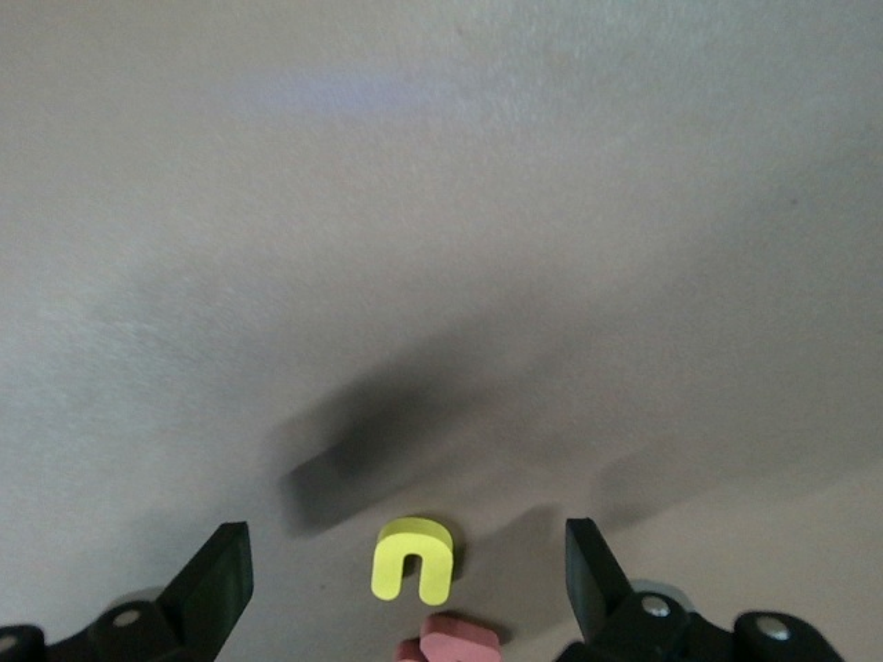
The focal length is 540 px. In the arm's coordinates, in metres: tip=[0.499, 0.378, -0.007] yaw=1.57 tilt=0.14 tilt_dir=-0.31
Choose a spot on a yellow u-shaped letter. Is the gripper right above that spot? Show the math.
Yellow u-shaped letter: at (413, 542)
Where the gripper would land: (409, 527)
Error right in the picture ≈ 0.002 m
Error up in the picture ≈ 0.001 m
Picture right, in the arm's axes = (cos(yaw), sin(yaw)) = (cos(1.57), sin(1.57)) = (0.001, 1.000)
Picture up, in the arm's axes = (-sin(yaw), cos(yaw)) = (-1.000, 0.001)
Move = error right * picture right + error up * picture up = 0.002 * (0.001, 1.000) + 0.001 * (-1.000, 0.001) = (-0.001, 0.002) m
Target = tip + move = (0.499, 0.378) + (-0.001, 0.002) = (0.498, 0.380) m
Length of the move = sqrt((-0.001)^2 + 0.002^2) = 0.002 m
Lined up (within 0.02 m)? 0.002 < 0.02, so yes
